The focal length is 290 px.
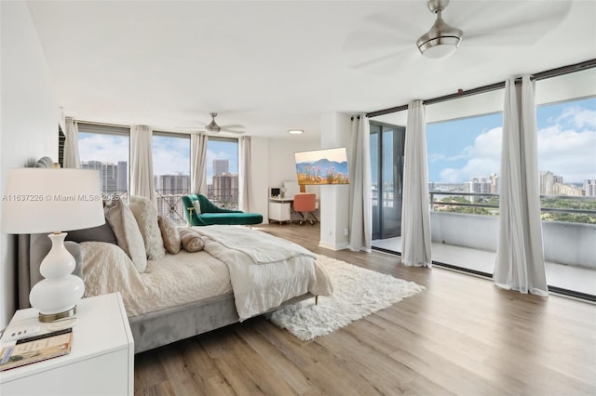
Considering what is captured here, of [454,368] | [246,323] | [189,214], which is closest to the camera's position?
[454,368]

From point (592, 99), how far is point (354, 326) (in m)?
3.55

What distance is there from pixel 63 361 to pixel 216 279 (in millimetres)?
1209

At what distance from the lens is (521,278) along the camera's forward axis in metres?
3.25

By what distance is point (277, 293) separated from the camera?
2.43 m

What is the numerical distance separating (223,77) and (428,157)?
312cm

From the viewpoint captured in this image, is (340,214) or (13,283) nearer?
(13,283)

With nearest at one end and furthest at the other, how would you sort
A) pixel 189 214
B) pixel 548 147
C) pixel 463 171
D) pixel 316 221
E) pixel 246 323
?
pixel 246 323 → pixel 548 147 → pixel 463 171 → pixel 189 214 → pixel 316 221

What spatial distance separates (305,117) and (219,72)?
8.16 ft

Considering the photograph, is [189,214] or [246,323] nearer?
[246,323]

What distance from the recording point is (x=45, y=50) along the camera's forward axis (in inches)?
105

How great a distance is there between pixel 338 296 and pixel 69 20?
10.9 ft

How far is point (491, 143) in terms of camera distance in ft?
13.8

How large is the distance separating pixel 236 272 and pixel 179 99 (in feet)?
10.1

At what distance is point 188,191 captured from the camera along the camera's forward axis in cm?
725

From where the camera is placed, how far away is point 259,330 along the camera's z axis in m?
2.45

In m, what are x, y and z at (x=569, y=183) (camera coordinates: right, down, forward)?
(3.08, -0.16, 3.34)

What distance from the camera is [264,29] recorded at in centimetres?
232

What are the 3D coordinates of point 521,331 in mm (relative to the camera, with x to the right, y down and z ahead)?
(1818, 1090, 2395)

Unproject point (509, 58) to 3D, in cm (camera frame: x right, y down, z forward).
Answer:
(203, -134, 281)

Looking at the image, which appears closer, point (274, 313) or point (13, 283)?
point (13, 283)

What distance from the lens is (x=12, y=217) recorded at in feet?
3.63

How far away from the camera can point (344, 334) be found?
237 cm
